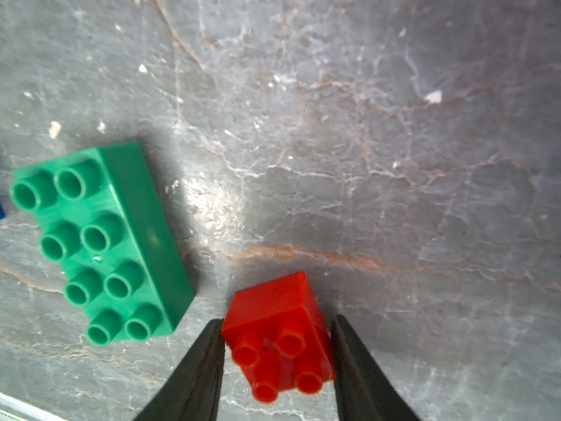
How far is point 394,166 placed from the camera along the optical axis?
79 millimetres

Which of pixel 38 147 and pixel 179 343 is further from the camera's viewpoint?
pixel 179 343

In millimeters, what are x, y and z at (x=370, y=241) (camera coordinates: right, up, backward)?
(33, -11, -88)

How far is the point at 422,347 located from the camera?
10.1cm

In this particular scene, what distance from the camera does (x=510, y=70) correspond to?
0.068m

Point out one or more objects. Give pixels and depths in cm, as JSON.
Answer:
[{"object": "long dark green brick", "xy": [104, 240], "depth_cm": 7.4}, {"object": "loose red brick", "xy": [277, 346], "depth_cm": 7.6}]

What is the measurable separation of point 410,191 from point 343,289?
4.3cm

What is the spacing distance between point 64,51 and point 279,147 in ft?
0.256

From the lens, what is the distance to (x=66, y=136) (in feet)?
0.280

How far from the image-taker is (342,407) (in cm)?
6.2

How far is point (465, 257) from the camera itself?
8.7 centimetres

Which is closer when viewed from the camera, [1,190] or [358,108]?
[358,108]

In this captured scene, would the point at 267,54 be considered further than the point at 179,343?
No

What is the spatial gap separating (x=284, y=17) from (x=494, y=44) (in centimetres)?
6.0

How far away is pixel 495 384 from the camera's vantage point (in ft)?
0.341

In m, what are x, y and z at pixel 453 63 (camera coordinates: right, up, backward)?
(0.050, 0.040, -0.069)

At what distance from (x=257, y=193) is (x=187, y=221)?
1.19 inches

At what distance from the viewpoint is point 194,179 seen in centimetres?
8.6
